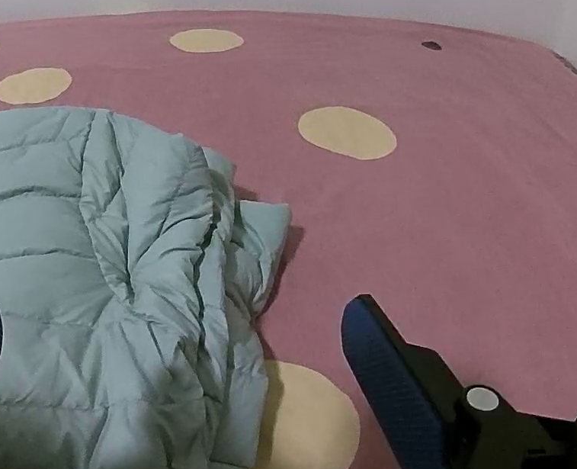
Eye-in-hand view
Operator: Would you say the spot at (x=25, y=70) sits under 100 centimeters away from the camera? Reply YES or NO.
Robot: YES
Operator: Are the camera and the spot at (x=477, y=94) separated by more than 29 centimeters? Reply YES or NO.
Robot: YES
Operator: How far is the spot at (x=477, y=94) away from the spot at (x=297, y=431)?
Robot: 50.6 centimeters
